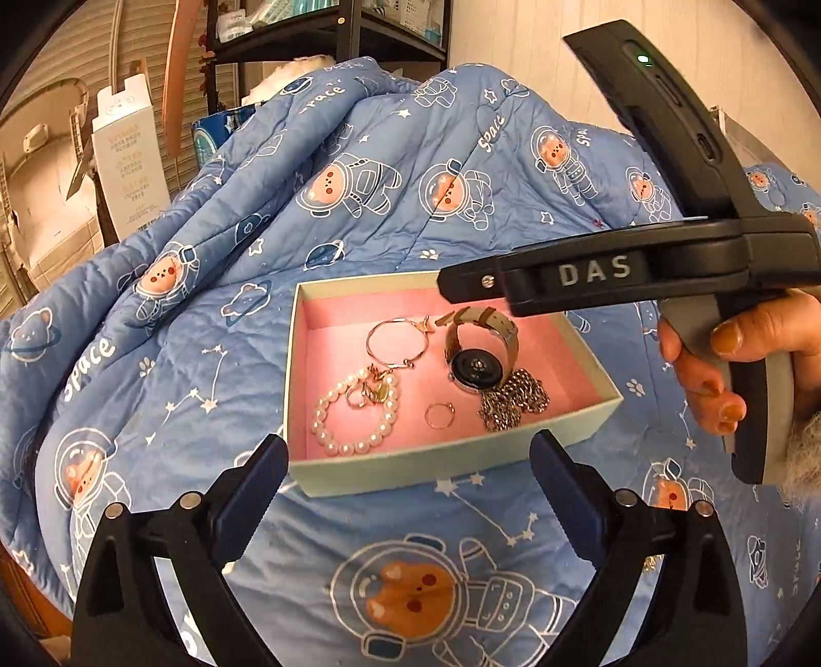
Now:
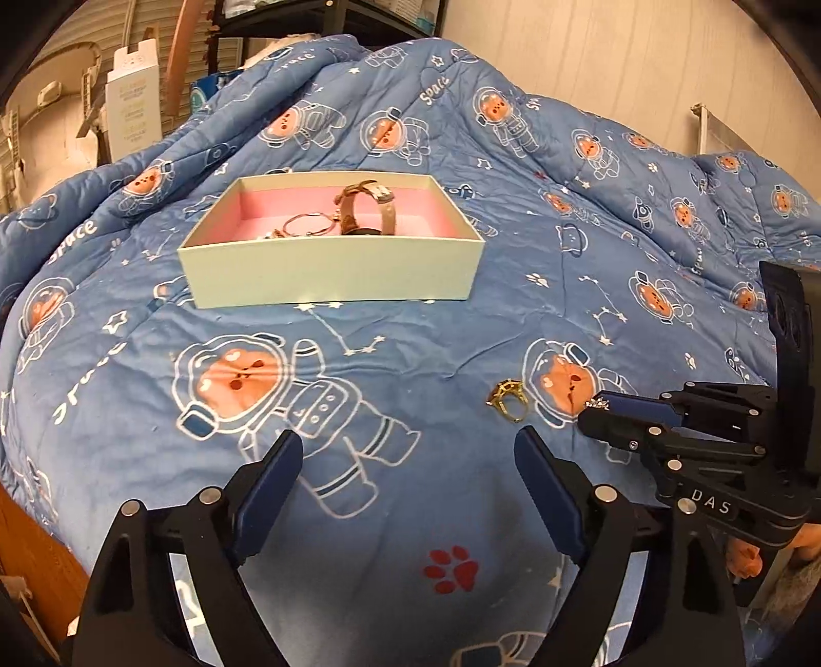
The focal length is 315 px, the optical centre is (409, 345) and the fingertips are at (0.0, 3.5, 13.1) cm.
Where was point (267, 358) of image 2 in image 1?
[436, 571]
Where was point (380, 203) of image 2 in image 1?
[505, 340]
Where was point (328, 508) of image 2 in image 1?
out of view
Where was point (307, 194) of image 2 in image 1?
[388, 300]
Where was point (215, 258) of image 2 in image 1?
[341, 469]
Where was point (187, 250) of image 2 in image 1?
[299, 463]
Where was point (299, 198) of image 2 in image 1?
[379, 304]
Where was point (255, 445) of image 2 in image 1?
[449, 649]
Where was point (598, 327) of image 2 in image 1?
[684, 428]
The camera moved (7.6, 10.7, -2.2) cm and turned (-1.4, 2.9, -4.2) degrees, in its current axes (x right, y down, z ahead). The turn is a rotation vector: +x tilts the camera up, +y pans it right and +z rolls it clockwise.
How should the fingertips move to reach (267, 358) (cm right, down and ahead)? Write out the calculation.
In image 1: (436, 571)
Lens distortion: too large to triangulate
Depth ≈ 16.0 cm
Right of the camera ≈ -7.8 cm
Down from the camera ≈ 0.7 cm
From the fingertips = (right, down, depth) - fingertips = (-7.8, 0.7, 16.0) - (0.0, 3.5, 13.1) = (-7.8, -2.8, 2.9) cm
Between the fingers? no
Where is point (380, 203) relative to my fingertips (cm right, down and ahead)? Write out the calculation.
In image 1: (505, 340)
Lens distortion: too large to triangulate
Depth ≈ 22.1 cm
Right of the camera ≈ -2.2 cm
Down from the camera ≈ -10.8 cm
From the fingertips = (right, down, depth) - fingertips = (-2.2, -10.8, 22.1) - (0.0, 3.5, 13.1) = (-2.2, -14.3, 9.0) cm
Between the fingers? no
